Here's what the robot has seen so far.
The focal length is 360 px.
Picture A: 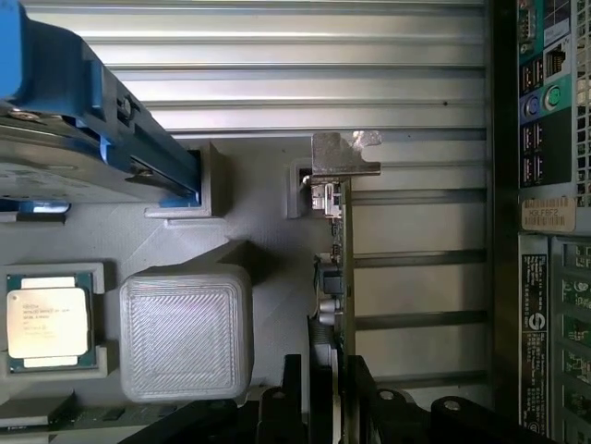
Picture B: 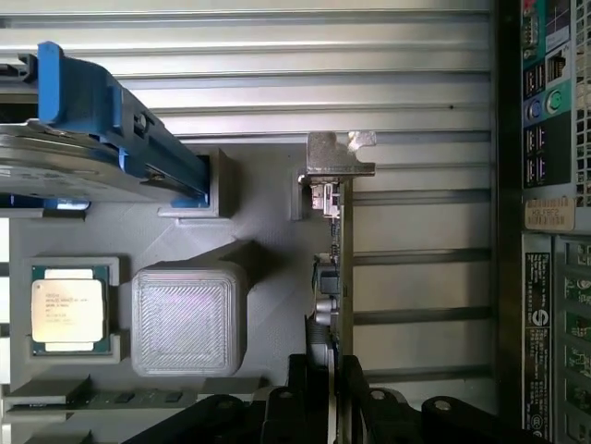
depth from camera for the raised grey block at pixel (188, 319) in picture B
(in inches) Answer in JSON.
{"estimate_in": 3.5}
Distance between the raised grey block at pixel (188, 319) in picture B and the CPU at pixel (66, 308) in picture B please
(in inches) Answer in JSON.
{"estimate_in": 6.4}
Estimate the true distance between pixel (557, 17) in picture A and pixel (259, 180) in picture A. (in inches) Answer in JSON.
{"estimate_in": 7.0}
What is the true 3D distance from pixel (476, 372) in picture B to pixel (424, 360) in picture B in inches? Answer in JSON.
{"estimate_in": 1.4}
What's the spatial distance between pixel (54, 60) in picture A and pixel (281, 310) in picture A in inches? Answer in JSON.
{"estimate_in": 7.0}
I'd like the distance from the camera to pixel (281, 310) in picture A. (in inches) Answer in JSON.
{"estimate_in": 8.6}
